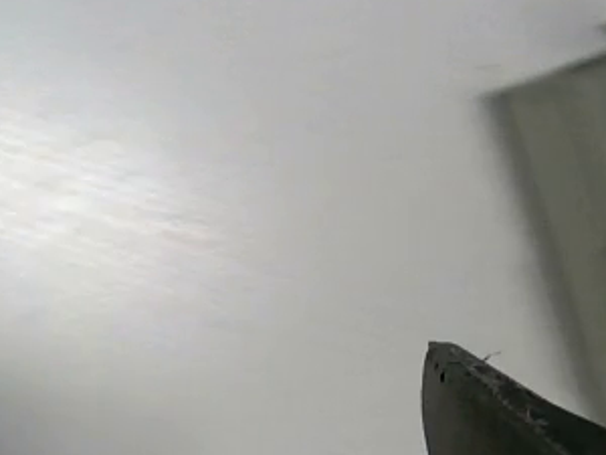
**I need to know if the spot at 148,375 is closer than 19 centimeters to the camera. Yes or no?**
no

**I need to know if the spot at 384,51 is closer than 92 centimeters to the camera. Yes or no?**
yes

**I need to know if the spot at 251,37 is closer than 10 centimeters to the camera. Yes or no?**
no

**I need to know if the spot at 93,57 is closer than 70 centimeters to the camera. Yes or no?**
yes

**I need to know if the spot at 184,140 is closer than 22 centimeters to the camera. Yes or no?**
no

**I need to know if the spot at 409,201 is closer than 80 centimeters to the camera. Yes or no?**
yes

